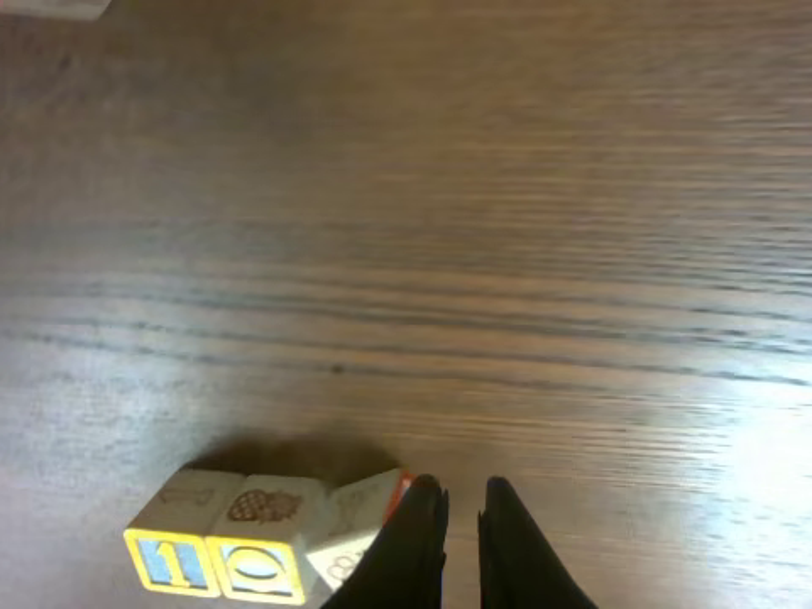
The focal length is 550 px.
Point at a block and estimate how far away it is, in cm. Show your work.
Location: (257, 540)
Edge pixels: (211, 531), (307, 543)
Size in pixels = sqrt((307 - 211)^2 + (543 - 531)^2) = 97 px
Real size ≈ 3.4 cm
Distance = focal length * real size / size in pixels = 550 * 3.4 / 97 = 19.3 cm
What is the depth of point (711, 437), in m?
0.17
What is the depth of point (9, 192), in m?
0.18
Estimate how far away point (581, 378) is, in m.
0.17
